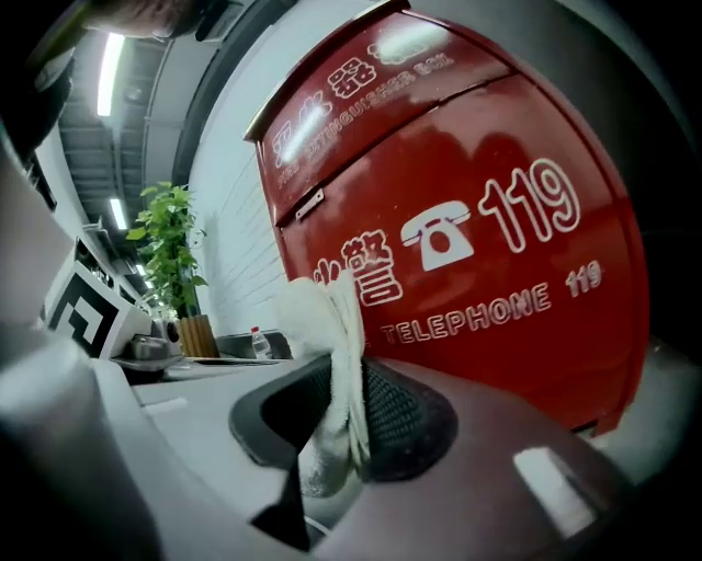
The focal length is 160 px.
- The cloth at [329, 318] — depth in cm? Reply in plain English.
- The camera sees the cloth at [329, 318] at a depth of 10.1 cm.
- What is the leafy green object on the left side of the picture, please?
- A potted plant
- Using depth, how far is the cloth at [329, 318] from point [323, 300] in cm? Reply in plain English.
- The Euclidean distance from the cloth at [329, 318] to point [323, 300] measures 1.2 cm.
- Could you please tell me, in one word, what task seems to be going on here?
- Wiping
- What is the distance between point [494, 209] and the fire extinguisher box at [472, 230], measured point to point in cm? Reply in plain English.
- The fire extinguisher box at [472, 230] lies at a distance from point [494, 209] of about 2.0 cm.
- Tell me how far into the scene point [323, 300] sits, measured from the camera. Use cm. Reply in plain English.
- Point [323, 300] lies at roughly 10.5 cm from the camera.
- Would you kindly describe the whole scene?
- A gripper holds a white cloth in front of a large, glossy red fire extinguisher box with white lettering, a telephone symbol and the number 119. Behind it are a white brick wall, a leafy green plant and a small clear bottle with a red cap. Bright strip lights hang from the ceiling on the left.
